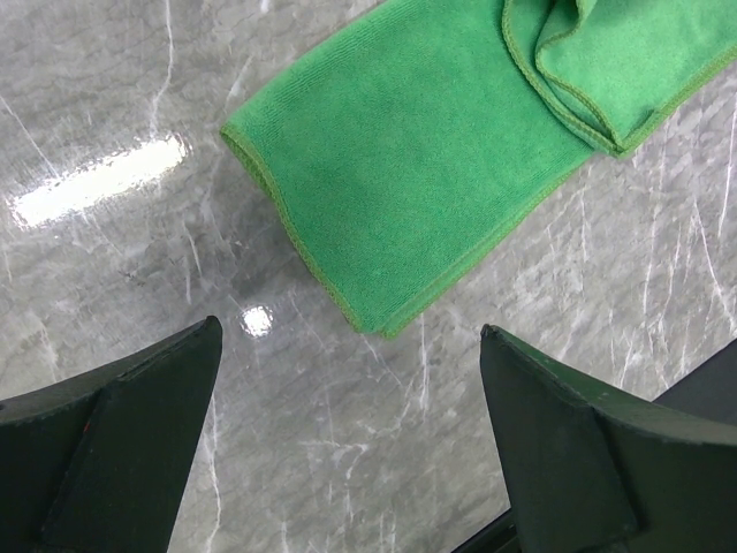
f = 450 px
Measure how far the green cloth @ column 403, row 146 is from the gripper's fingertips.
140 millimeters

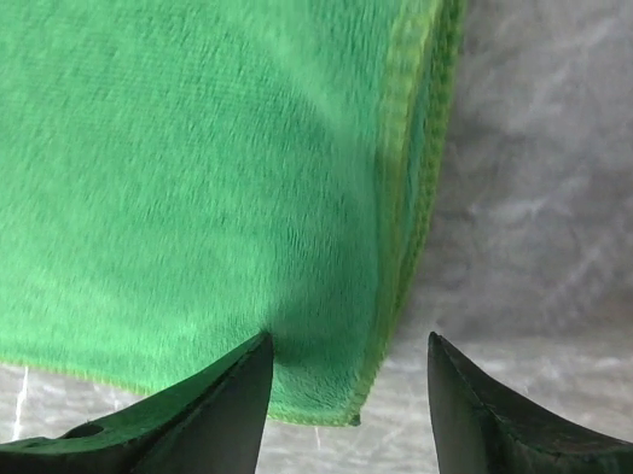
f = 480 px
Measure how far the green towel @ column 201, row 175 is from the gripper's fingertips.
68 millimeters

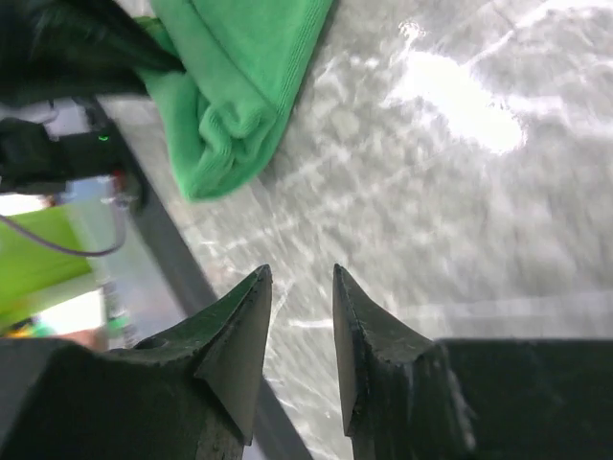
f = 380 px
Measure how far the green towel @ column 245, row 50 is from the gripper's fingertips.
160 millimeters

